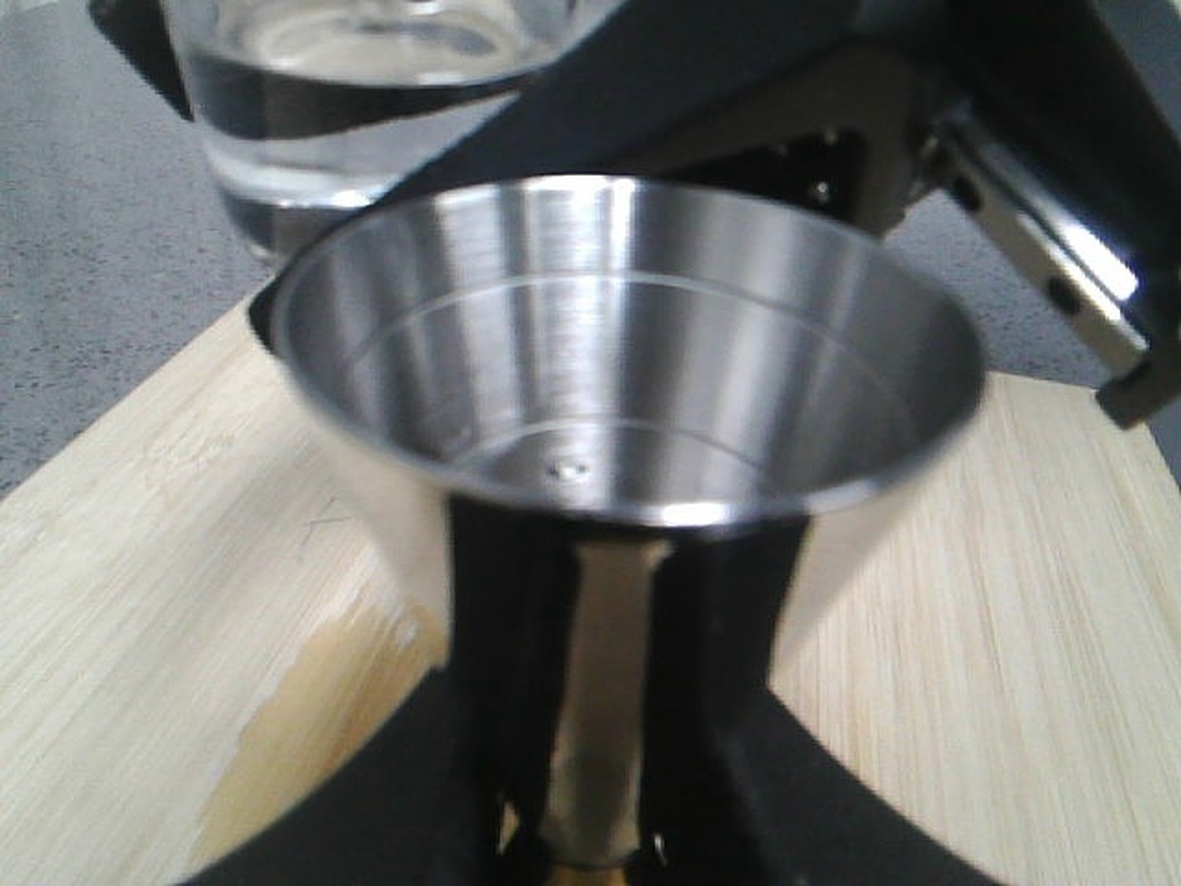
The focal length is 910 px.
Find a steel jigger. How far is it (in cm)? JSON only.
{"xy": [624, 414], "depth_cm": 8.9}
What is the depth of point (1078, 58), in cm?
8.5
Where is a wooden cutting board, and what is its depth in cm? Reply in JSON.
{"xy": [207, 632], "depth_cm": 18.1}
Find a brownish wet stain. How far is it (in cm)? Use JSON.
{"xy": [362, 659], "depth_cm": 17.8}
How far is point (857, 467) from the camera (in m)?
0.077
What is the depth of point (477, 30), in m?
0.097
